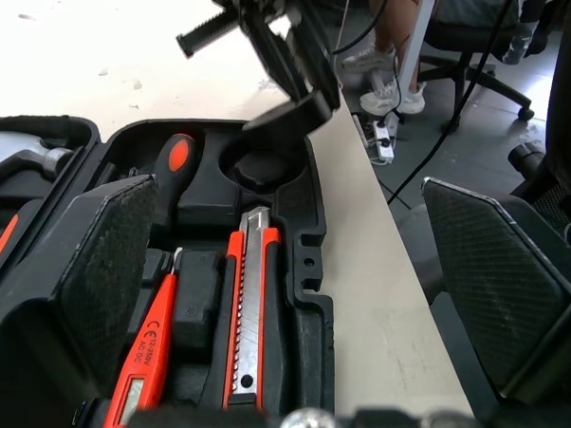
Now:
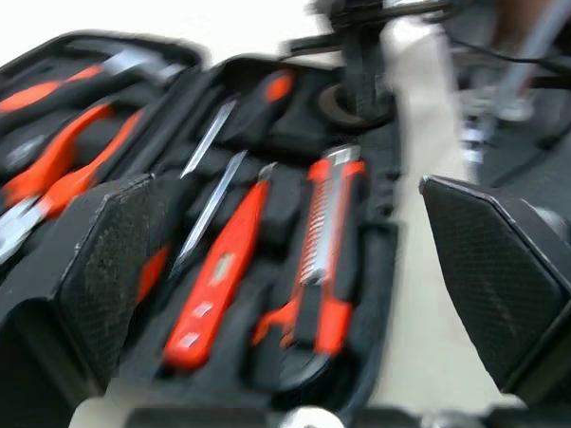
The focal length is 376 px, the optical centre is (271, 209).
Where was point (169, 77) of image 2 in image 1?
[54, 162]
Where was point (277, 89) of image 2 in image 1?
[179, 156]
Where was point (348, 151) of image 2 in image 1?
[264, 213]
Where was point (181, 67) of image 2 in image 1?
[66, 151]
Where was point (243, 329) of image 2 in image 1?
out of view
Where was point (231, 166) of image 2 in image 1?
hidden
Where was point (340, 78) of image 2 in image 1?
[241, 132]
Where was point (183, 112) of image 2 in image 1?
hidden
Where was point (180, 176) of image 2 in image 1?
hidden
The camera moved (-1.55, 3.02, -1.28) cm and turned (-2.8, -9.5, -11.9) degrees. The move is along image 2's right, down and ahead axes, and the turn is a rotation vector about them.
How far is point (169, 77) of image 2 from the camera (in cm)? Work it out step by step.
Same point in image 1: (54, 162)
Lens distortion: small
Without the rotation = (54, 162) rotated by (2.8, 9.5, 11.9) degrees = (143, 113)
Disparity in y = 113 − 77 = 36 px
Pixels from centre = 113 − 209 = -96 px
Depth = (focal length × move down − pixels from centre × move ahead) ÷ disparity = (376 × 3.02 − (-96) × (-1.28)) ÷ 36 = (1135.52 − 122.88) ÷ 36 = 1012.64 ÷ 36 = 28.1 cm
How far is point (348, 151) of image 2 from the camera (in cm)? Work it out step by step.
Same point in image 1: (264, 213)
Lens distortion: small
Without the rotation = (264, 213) rotated by (2.8, 9.5, 11.9) degrees = (328, 200)
Disparity in y = 200 − 151 = 49 px
Pixels from centre = 200 − 209 = -9 px
Depth = (focal length × move down − pixels from centre × move ahead) ÷ disparity = (376 × 3.02 − (-9) × (-1.28)) ÷ 49 = (1135.52 − 11.52) ÷ 49 = 1124 ÷ 49 = 22.9 cm
